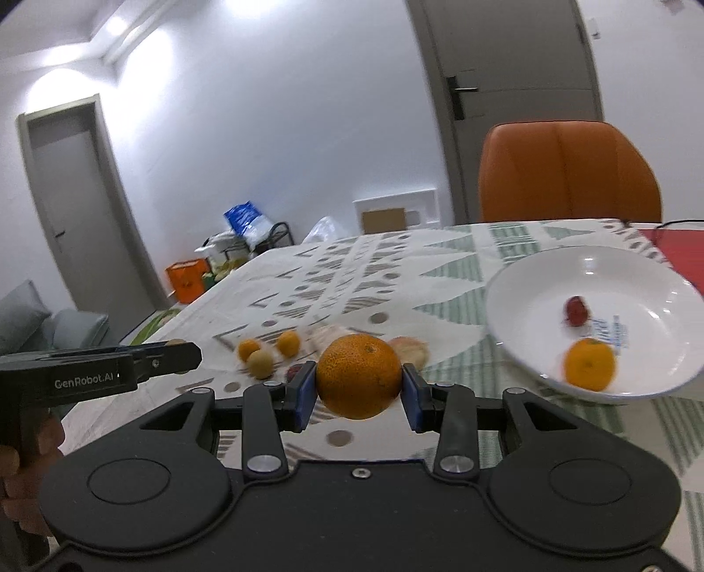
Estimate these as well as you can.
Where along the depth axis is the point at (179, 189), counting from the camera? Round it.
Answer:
The camera is 213 cm from the point at (179, 189).
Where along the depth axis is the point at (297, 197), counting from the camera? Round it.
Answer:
The camera is 191 cm from the point at (297, 197).
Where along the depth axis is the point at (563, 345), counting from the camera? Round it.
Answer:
The camera is 22 cm from the point at (563, 345).
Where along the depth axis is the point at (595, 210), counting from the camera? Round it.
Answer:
The camera is 62 cm from the point at (595, 210).
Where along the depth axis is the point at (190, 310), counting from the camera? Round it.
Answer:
The camera is 48 cm from the point at (190, 310).
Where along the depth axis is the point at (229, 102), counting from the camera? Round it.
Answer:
The camera is 170 cm from the point at (229, 102).
